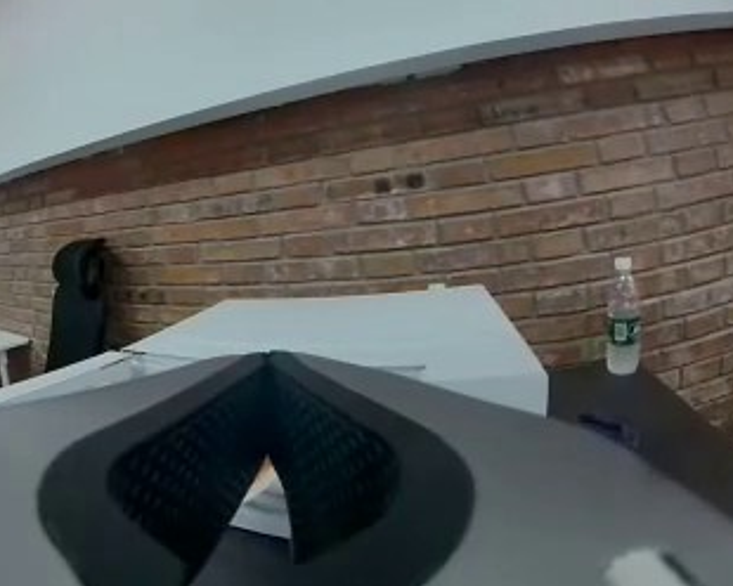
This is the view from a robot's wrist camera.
Ranking point (138, 239) and point (528, 133) by depth, the farther comes out as point (138, 239).
The range from the camera to point (263, 242) is 86.0 cm.
Between point (36, 154) and point (521, 64), the one closer to the camera is point (521, 64).
The distance between the lens and point (549, 294) is 78.5 cm.
Point (10, 100) appears at a camera distance of 75.7 cm.
